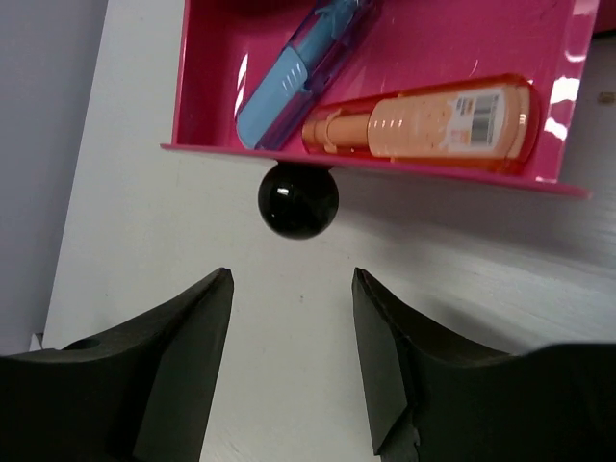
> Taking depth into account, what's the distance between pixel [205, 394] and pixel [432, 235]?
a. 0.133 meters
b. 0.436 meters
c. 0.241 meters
a. 0.133 meters
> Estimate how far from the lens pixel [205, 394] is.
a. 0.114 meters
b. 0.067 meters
a. 0.114 meters
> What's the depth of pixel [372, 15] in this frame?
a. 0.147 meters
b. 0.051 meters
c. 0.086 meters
a. 0.147 meters
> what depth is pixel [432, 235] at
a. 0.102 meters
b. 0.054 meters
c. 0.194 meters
c. 0.194 meters
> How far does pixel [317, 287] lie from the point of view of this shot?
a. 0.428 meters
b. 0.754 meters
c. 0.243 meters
c. 0.243 meters
